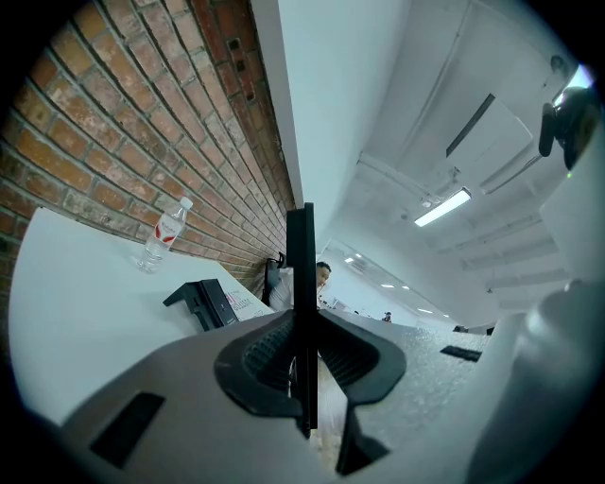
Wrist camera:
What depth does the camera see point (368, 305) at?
419.2cm
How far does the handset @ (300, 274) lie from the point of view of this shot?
10.0cm
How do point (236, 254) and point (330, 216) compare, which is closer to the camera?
point (236, 254)
